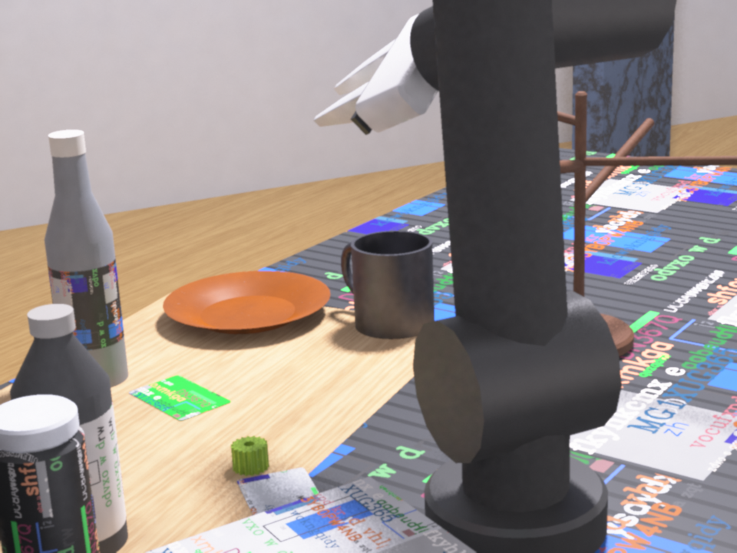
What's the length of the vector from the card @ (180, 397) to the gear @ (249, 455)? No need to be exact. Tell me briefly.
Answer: Roughly 17 cm in a straight line.
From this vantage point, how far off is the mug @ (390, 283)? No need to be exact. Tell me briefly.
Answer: Looks like 123 cm.
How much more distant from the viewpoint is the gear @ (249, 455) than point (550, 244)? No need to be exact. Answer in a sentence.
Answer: The gear @ (249, 455) sits 17 cm further back.
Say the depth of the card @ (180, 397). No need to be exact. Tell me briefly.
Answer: 114 cm or so.
